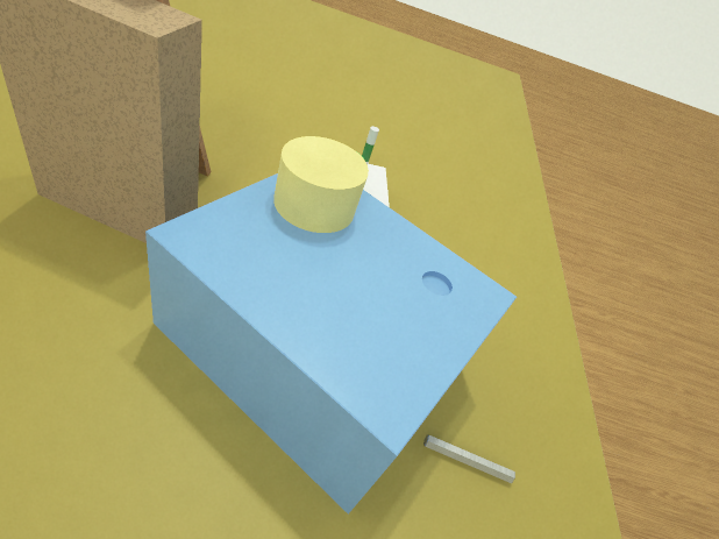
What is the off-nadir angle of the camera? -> 47°.
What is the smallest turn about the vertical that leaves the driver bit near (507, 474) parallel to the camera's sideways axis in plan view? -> 17°.
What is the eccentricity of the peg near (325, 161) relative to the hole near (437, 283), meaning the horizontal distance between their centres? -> 8 cm.
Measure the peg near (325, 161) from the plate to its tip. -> 3 cm.
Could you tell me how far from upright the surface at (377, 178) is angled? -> 90°.
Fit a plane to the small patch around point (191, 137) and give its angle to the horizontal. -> 90°.
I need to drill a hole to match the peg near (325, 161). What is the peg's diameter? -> 5 cm.
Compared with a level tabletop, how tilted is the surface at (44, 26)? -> 90°.
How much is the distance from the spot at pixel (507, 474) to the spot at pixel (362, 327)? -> 13 cm.
